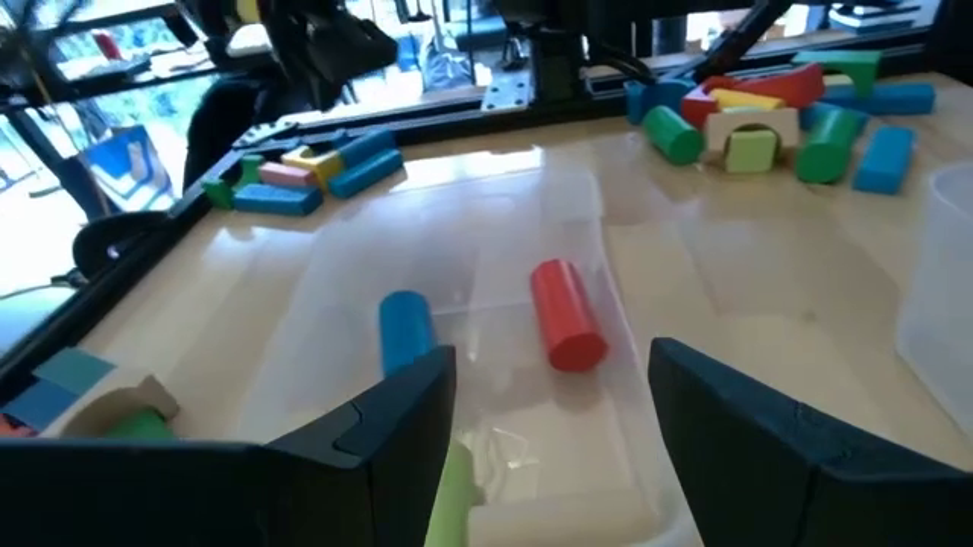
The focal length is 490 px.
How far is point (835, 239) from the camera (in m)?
0.30
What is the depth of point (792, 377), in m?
0.23
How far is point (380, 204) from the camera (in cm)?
44.0
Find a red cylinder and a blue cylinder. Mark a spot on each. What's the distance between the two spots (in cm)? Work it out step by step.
Red cylinder: pixel (567, 316), depth ≈ 24.2 cm
Blue cylinder: pixel (405, 328), depth ≈ 25.5 cm
Offset across the image ≈ 8.2 cm
Depth offset = 25.5 − 24.2 = 1.3 cm
Total distance = √(offset across the image² + depth offset²) = √(8.2² + 1.3²) = 8.3 cm
